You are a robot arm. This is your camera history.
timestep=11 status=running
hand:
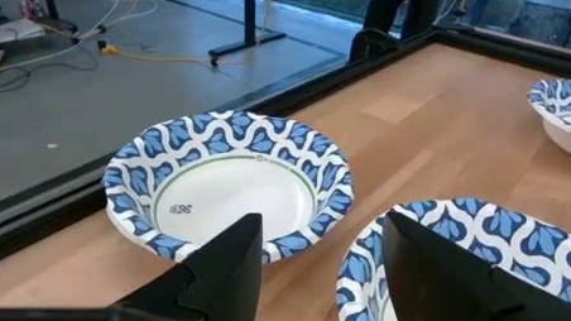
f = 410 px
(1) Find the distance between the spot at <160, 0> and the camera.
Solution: 3.87m
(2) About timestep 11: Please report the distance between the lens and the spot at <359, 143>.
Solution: 0.42m
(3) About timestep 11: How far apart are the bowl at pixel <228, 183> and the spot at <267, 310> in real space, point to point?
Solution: 0.13m
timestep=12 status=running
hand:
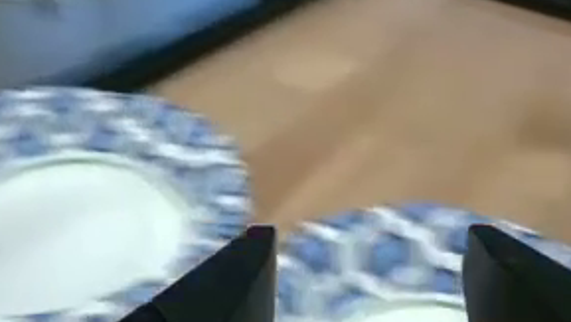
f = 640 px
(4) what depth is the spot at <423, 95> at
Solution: 0.49m
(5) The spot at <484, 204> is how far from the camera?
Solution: 0.38m
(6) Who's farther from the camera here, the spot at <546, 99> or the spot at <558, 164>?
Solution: the spot at <546, 99>
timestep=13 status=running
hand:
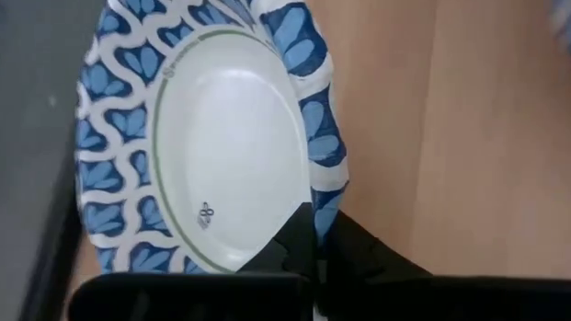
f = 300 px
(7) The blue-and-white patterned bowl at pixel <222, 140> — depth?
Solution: 0.16m
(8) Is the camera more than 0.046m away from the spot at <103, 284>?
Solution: no
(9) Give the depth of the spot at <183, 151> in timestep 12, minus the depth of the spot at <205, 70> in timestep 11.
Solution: -2.27m
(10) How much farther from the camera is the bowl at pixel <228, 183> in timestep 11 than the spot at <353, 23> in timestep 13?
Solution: 0.16m
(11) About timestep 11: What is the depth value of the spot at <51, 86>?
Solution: 2.31m
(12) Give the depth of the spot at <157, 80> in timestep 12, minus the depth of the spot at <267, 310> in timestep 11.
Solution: 0.22m
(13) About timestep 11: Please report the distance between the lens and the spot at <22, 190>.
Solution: 1.54m
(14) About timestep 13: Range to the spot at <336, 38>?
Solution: 0.19m
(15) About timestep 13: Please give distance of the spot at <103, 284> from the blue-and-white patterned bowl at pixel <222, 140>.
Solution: 0.12m
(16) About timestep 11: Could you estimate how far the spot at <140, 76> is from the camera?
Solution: 2.48m
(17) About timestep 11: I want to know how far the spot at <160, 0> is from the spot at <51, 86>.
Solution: 1.92m
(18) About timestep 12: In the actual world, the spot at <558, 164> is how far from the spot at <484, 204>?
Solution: 0.08m
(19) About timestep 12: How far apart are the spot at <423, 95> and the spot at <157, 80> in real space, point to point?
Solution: 0.20m
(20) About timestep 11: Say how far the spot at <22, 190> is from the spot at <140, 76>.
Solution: 1.13m
